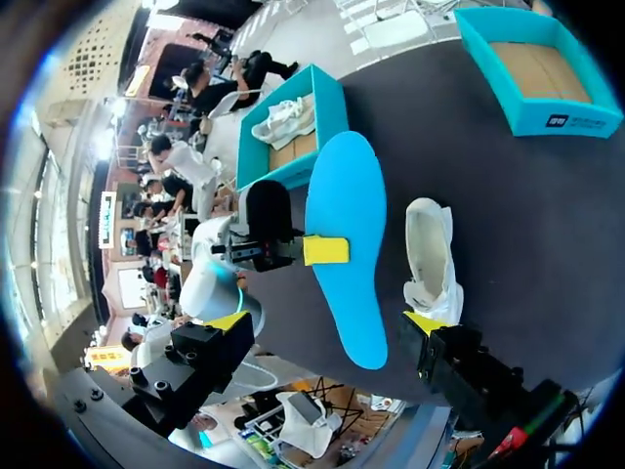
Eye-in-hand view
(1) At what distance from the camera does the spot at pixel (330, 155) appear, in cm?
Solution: Maybe 19.1 centimetres.
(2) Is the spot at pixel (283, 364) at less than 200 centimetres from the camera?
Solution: yes
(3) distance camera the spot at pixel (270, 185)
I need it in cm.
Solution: Approximately 24.6 centimetres.
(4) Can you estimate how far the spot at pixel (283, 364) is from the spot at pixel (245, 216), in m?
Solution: I'd say 1.005 metres.
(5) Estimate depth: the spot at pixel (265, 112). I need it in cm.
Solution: About 59.4 centimetres.
